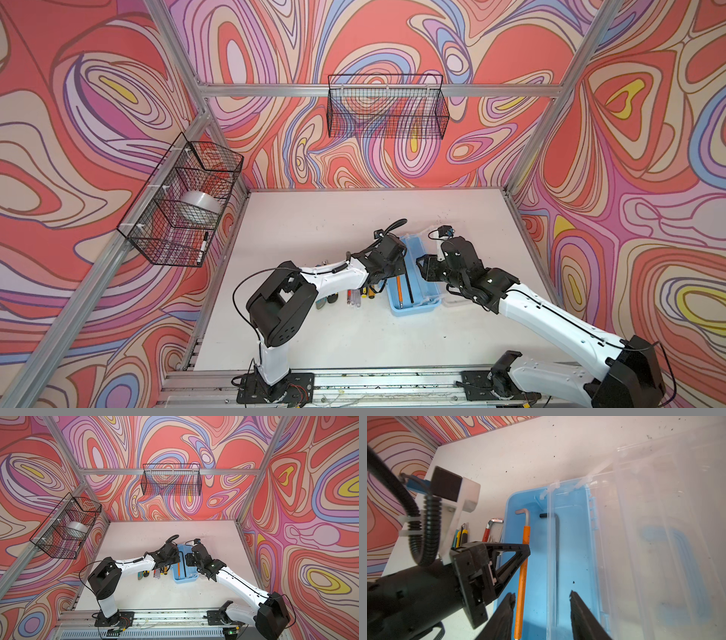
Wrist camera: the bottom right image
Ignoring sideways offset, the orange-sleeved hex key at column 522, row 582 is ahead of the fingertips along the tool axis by 7.6 centimeters.
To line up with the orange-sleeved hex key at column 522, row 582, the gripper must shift left.
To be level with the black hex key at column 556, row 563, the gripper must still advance 13.2 centimeters.
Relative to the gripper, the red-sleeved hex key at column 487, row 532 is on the left.
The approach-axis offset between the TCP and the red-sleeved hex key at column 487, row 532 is 23.2 centimeters.
